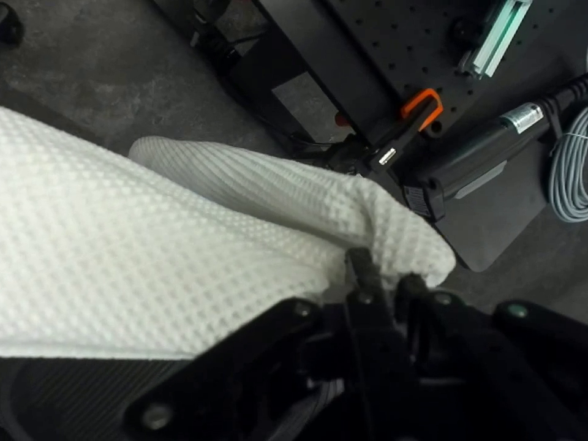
nearer of the surface at (248, 111) and the surface at (500, 106): The surface at (500, 106).
the surface at (139, 335) camera range: 13.7 cm.
depth reading for the surface at (277, 148): 117.8 cm.
lens-to-surface at (306, 379) distance: 12.2 cm.
